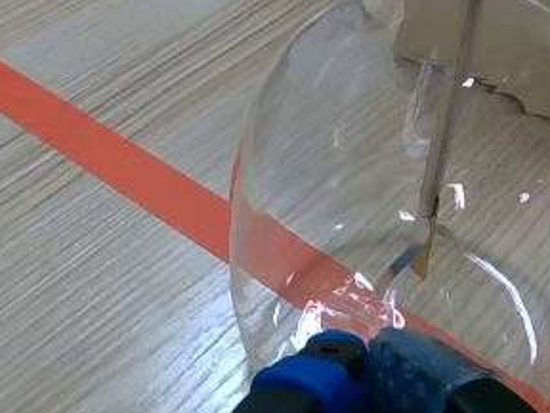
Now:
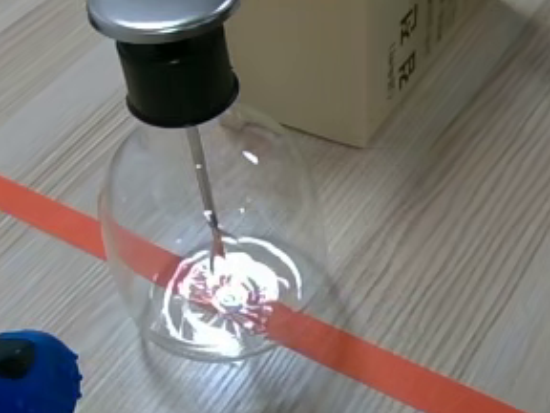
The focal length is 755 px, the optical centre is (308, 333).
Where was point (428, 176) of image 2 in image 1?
out of view
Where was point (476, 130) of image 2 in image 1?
out of view
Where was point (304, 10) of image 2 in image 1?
out of view
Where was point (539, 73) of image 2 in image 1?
out of view
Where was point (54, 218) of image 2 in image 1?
[123, 165]
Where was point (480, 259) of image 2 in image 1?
out of view
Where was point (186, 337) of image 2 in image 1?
hidden
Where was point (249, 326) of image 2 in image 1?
hidden
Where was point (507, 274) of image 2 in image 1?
out of view
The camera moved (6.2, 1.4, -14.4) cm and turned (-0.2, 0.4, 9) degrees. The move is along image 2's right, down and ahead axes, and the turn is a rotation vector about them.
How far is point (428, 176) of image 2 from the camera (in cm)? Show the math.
Match in image 1: out of view, so can't triangulate
Depth ≈ 39.5 cm
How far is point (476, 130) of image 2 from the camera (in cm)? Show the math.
Match in image 1: out of view, so can't triangulate
Depth ≈ 41.2 cm
